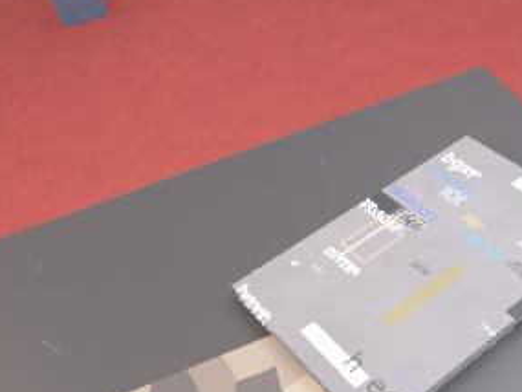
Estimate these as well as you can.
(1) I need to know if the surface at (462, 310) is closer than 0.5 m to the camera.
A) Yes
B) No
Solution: A) Yes
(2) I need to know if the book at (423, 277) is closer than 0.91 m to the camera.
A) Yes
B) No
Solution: A) Yes
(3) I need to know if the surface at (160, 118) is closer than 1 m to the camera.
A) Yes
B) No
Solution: B) No
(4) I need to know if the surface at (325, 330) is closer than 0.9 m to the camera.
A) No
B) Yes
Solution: B) Yes
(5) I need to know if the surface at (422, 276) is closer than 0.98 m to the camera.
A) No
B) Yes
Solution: B) Yes
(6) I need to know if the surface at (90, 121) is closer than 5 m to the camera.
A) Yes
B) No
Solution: A) Yes
